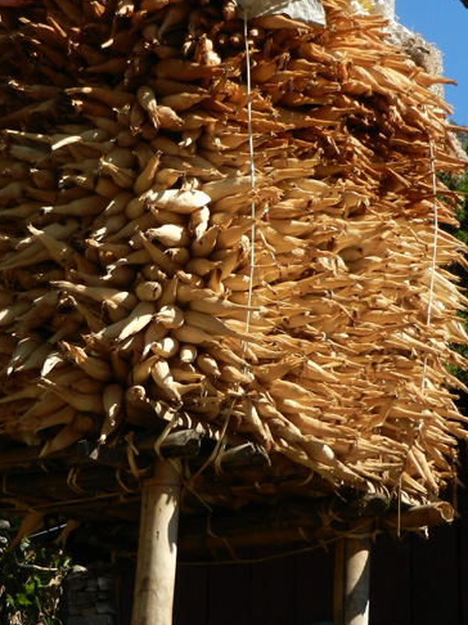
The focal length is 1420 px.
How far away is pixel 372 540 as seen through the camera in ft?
20.0

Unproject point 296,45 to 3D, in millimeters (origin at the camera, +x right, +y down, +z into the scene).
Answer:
(247, -1056, 5673)

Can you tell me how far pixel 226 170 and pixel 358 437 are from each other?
1121mm

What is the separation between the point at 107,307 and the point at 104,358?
18cm

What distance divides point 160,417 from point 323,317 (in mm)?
792

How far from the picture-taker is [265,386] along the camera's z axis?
5.19m

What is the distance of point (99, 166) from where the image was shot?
524cm

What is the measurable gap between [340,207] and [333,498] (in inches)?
45.9

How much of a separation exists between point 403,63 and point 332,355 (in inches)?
55.9

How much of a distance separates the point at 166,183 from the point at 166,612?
1569 mm

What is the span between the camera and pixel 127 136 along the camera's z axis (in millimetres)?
5307

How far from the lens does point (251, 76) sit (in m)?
5.54

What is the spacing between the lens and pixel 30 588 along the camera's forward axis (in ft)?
41.1

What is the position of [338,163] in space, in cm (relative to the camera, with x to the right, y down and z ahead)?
(42, -60, 579)

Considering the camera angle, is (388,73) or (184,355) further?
(388,73)

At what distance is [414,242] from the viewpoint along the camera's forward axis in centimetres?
597

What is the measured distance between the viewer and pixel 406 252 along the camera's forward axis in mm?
5869

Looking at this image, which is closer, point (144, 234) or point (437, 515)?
point (144, 234)

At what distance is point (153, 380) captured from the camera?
5058 mm

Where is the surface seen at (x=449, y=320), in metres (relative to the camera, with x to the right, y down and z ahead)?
(0.92, 0.04, 6.06)

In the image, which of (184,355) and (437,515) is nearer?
(184,355)
